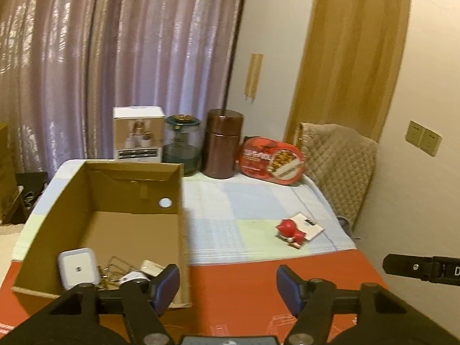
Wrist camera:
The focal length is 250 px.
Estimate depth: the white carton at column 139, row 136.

About 60.0 cm

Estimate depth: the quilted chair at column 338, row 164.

About 89.7 cm

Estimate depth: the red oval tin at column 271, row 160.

About 75.6 cm

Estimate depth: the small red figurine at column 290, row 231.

About 53.6 cm

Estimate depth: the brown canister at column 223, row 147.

About 70.2 cm

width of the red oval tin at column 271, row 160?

About 13.0 cm

